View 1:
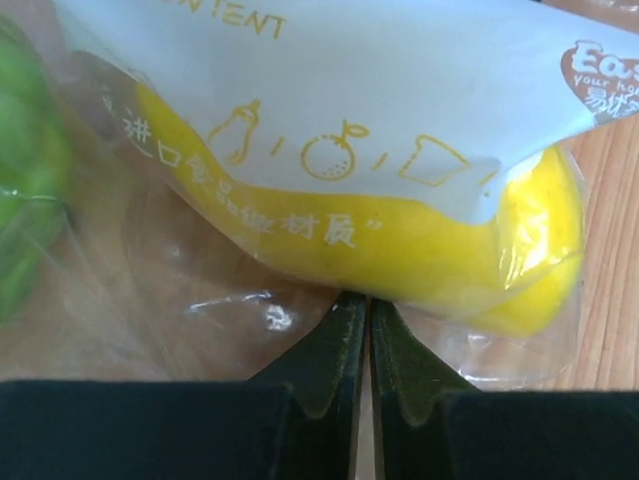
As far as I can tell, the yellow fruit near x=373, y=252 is 10 cm from the camera.
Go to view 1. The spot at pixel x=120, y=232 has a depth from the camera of 14 cm.
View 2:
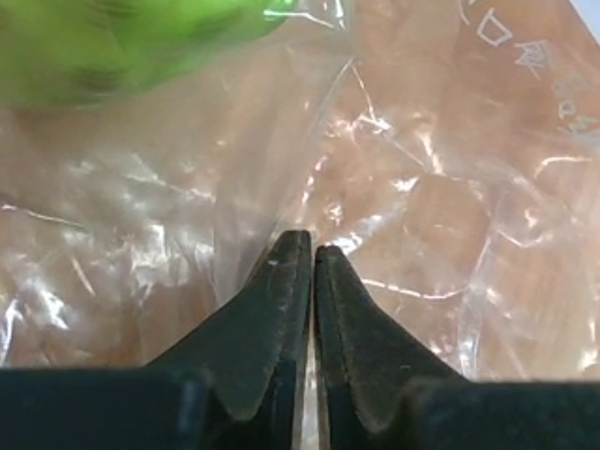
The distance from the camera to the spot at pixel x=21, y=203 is 13 cm.
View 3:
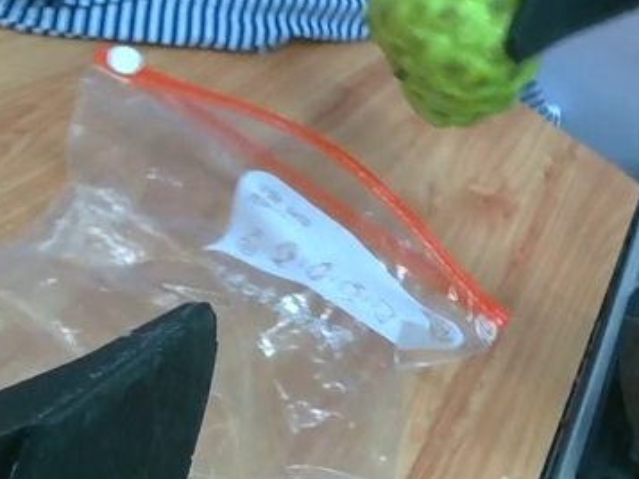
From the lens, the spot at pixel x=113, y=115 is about 38 cm away.
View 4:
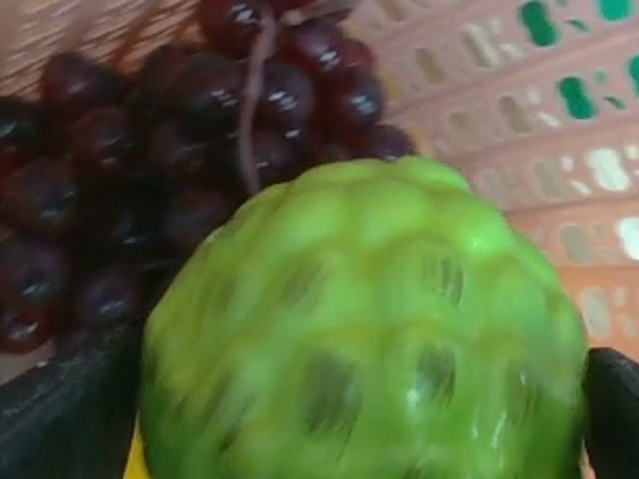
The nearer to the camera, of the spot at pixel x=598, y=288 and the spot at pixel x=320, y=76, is the spot at pixel x=320, y=76.
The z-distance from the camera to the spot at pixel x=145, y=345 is 14 cm.
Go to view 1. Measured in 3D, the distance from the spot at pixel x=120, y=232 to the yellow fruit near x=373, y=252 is 8 cm.
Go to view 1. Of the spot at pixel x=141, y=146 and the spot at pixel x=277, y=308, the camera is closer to the spot at pixel x=141, y=146.
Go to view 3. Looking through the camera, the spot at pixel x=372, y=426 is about 38 cm away.
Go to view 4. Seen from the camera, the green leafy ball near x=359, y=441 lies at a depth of 11 cm.
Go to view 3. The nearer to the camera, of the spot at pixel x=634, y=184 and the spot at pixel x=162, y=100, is the spot at pixel x=162, y=100.
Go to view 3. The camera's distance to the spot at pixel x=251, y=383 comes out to 33 cm.
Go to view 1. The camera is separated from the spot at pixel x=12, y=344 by 14 cm.
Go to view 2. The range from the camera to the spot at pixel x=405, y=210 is 16 cm.
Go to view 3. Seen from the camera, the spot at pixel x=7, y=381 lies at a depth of 32 cm.
